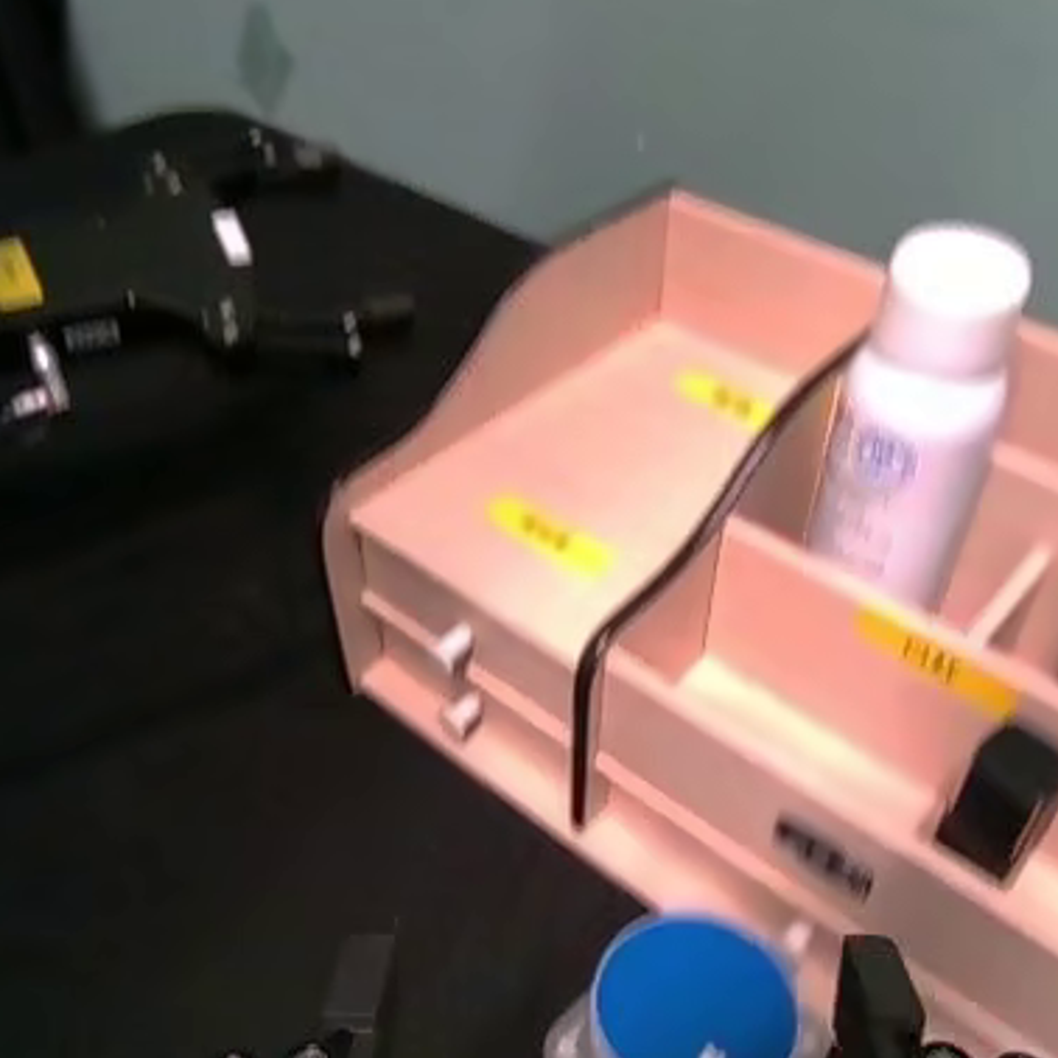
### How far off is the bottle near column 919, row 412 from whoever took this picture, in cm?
The z-distance from the camera to the bottle near column 919, row 412 is 28.6 cm.

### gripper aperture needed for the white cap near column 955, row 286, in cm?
Width-wise, the white cap near column 955, row 286 comes in at 3.2 cm.

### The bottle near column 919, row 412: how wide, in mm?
The bottle near column 919, row 412 is approximately 42 mm in width.

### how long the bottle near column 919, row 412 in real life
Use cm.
The estimate for the length of the bottle near column 919, row 412 is 10.1 cm.

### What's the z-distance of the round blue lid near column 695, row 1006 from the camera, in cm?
The round blue lid near column 695, row 1006 has a depth from the camera of 27.9 cm.

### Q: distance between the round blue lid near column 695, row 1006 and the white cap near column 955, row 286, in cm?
The vector from the round blue lid near column 695, row 1006 to the white cap near column 955, row 286 has a length of 19.1 cm.

